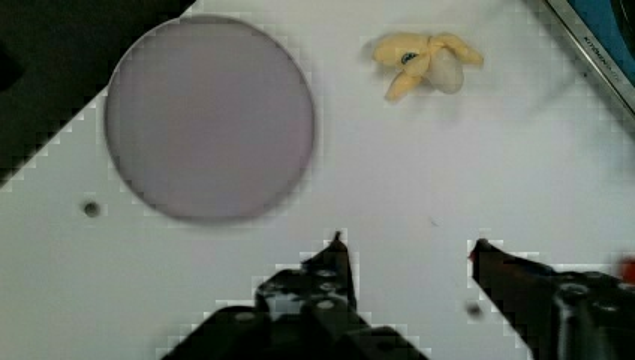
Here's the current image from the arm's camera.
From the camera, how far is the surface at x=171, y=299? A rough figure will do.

0.56 metres

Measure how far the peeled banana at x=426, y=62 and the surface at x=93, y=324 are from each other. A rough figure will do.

0.50 metres

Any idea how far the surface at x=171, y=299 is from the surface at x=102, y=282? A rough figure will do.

0.08 metres

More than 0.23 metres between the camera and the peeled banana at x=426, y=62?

yes

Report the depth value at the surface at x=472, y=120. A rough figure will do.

0.57 metres

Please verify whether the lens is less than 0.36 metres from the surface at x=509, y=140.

no

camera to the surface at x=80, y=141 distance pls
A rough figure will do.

0.56 metres

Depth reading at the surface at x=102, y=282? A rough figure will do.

0.55 metres

